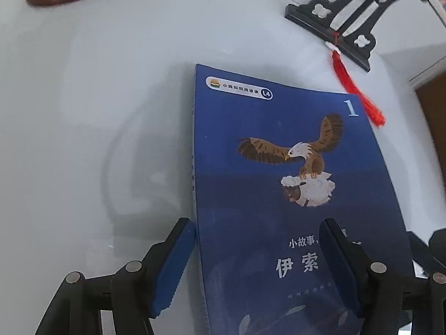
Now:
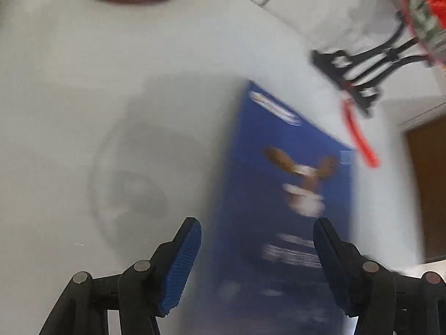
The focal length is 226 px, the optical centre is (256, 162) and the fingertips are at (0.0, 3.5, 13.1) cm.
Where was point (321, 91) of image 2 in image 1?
[306, 49]
